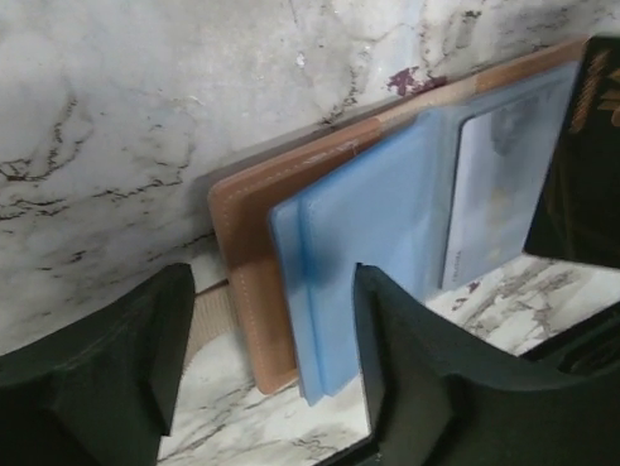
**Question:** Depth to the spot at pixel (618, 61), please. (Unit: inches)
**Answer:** Somewhere near 5.4 inches.

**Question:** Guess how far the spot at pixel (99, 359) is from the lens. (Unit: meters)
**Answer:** Close to 0.079 meters.

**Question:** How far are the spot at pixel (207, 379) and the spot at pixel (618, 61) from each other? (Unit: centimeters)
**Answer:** 16.8 centimeters or so.

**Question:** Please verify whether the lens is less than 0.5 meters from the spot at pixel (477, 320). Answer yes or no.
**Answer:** yes

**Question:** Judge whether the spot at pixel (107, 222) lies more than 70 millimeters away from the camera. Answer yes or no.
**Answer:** yes

